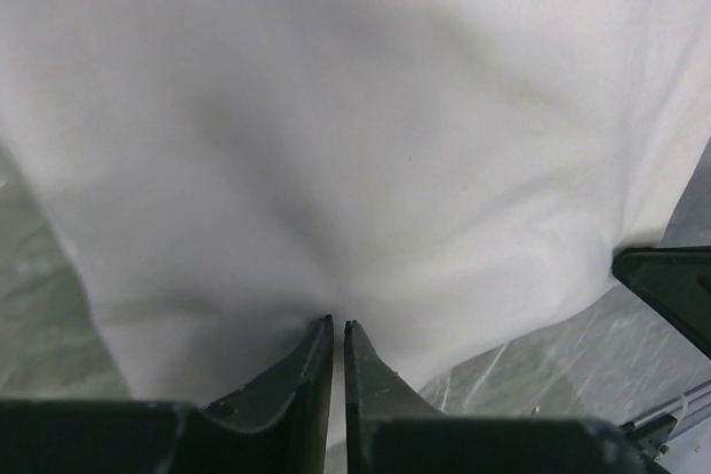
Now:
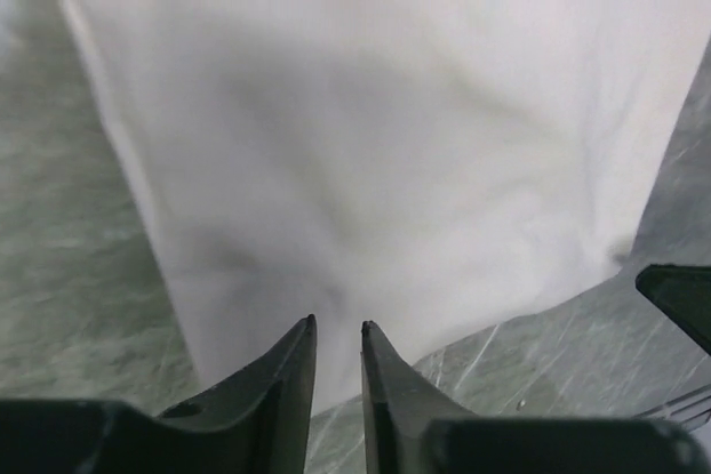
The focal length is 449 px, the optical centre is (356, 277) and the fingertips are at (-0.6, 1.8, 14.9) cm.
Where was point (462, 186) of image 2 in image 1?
[474, 187]
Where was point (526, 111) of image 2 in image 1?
[556, 90]
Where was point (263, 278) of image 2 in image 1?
[225, 307]
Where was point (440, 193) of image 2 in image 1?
[447, 197]
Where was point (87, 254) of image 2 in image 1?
[1, 295]
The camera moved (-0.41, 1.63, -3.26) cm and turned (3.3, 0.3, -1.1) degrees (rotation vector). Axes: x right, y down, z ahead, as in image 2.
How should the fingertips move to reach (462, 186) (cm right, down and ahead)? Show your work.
Match in image 1: (474, 187)
Lens distortion: small
Without the rotation = (474, 187) rotated by (-3.3, -0.3, 1.1) degrees = (472, 216)
Disparity in y = 216 − 186 = 30 px
Pixels from centre = 216 − 277 = -61 px
Depth = (focal length × move down − pixels from centre × move ahead) / disparity = (449 × 1.63 − (-61) × (-3.26)) / 30 = (731.87 − 198.86) / 30 = 533.01 / 30 = 17.8 cm
Right of the camera = (x − centre x) × depth / focal length = (462 − 356) × 17.8 / 449 = 4.2 cm
Down from the camera = (y − centre y) × depth / focal length = (186 − 277) × 17.8 / 449 = -3.6 cm
Offset = (right, down, depth) − fingertips = (4.2, -3.6, 17.8) − (-0.6, 1.8, 14.9) = (4.8, -5.4, 2.9) cm
Between the fingers? no
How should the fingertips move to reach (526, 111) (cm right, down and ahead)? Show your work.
Match in image 1: (556, 90)
Lens distortion: small
Without the rotation = (556, 90) rotated by (-3.3, -0.3, 1.1) degrees = (552, 124)
Disparity in x = 552 − 526 = 26 px
Pixels from centre = 552 − 356 = 196 px
Depth = (focal length × move right − pixels from centre × move ahead) / disparity = (449 × (-0.41) − 196 × (-3.26)) / 26 = (-184.09 − (-638.96)) / 26 = 454.87 / 26 = 17.5 cm
Right of the camera = (x − centre x) × depth / focal length = (526 − 356) × 17.5 / 449 = 6.6 cm
Down from the camera = (y − centre y) × depth / focal length = (111 − 277) × 17.5 / 449 = -6.5 cm
Offset = (right, down, depth) − fingertips = (6.6, -6.5, 17.5) − (-0.6, 1.8, 14.9) = (7.2, -8.3, 2.6) cm
Between the fingers? no
